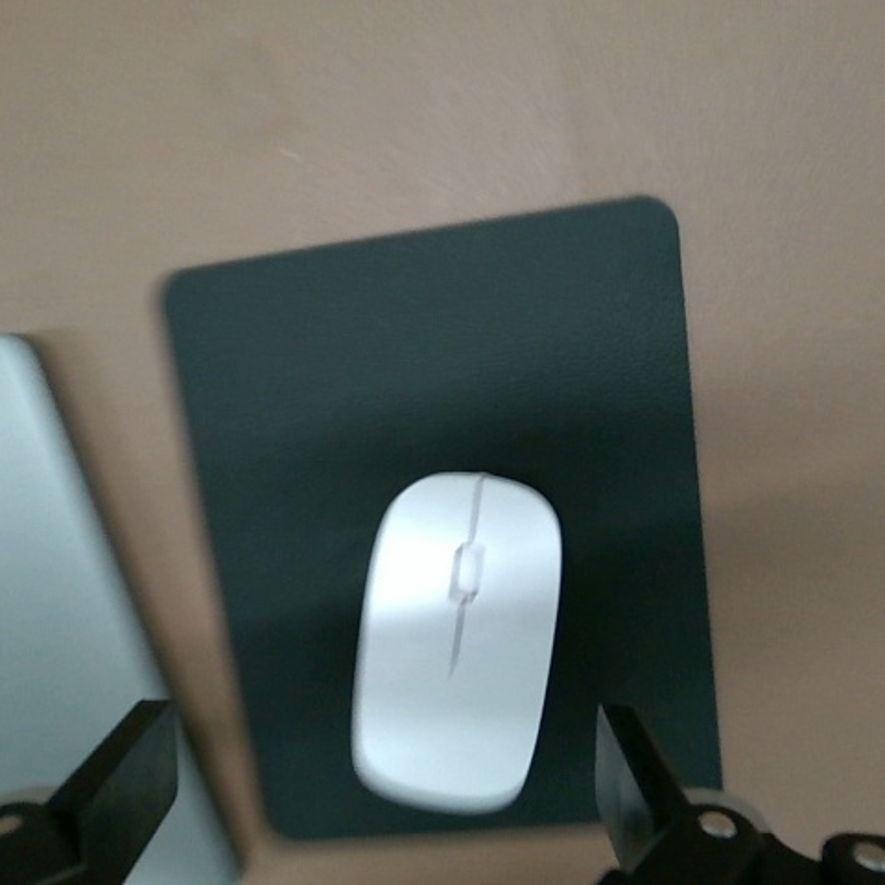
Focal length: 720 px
Question: Can I get the width of the mouse?
Answer: 61 millimetres

Question: What's the depth to the mouse?
Answer: 224 millimetres

